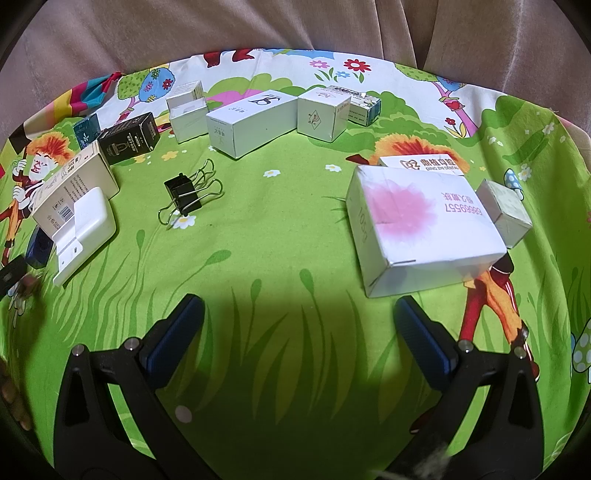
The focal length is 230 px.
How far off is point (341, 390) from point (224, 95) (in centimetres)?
38.1

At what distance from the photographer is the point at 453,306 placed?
4.25 inches

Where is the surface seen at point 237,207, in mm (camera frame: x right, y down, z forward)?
(-43, -16, 155)

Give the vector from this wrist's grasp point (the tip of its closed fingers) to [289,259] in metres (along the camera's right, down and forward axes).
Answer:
(-0.006, -0.020, 0.000)

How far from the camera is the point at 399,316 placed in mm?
101

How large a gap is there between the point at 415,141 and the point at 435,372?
228 millimetres

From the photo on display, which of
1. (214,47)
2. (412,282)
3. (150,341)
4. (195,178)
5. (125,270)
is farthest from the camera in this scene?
(214,47)

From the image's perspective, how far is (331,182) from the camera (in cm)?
17.0

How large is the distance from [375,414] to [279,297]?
80 mm

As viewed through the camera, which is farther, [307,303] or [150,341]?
[307,303]

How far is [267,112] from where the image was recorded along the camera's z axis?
17.9 centimetres

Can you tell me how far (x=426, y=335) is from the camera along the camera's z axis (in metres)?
0.075

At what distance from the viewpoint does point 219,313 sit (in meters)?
0.109

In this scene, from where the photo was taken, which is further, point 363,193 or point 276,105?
point 276,105

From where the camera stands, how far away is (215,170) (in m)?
0.181

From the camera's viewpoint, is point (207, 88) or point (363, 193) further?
point (207, 88)

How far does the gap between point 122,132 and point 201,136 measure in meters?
0.101

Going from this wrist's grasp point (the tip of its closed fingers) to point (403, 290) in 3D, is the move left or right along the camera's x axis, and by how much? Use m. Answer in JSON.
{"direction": "right", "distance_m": 0.055}

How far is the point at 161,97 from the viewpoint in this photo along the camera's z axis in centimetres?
33.2

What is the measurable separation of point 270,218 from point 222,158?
0.288 ft

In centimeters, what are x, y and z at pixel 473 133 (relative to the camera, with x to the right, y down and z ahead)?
(23.6, -13.1, 21.6)

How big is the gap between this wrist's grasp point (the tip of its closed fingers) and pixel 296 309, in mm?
18

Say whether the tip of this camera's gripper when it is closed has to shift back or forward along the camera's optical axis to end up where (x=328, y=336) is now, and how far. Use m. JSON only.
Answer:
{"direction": "back", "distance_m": 0.027}

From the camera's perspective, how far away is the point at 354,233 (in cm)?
13.2

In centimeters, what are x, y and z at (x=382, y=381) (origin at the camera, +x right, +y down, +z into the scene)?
(4.1, 7.3, 8.7)

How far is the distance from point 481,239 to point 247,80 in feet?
1.212

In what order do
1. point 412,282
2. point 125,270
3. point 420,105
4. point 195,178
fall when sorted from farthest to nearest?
1. point 420,105
2. point 195,178
3. point 125,270
4. point 412,282
